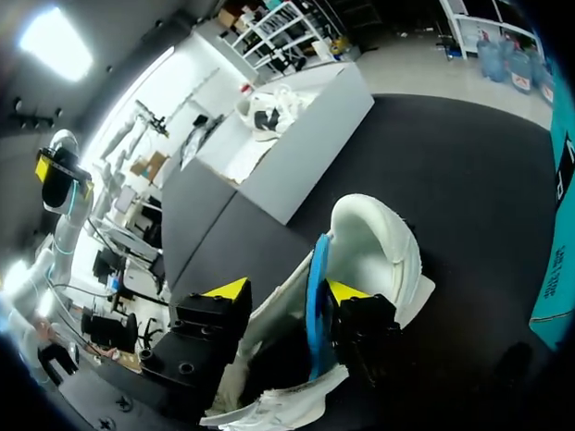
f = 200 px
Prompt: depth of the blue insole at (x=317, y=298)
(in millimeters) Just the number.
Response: 98

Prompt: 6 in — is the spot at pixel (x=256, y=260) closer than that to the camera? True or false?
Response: false

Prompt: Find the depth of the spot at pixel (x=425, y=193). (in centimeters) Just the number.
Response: 18.0

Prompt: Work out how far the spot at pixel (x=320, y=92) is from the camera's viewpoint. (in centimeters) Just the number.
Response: 23.4

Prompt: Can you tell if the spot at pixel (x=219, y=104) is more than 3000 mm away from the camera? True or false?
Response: true

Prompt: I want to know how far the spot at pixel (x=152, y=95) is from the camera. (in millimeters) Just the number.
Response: 2914

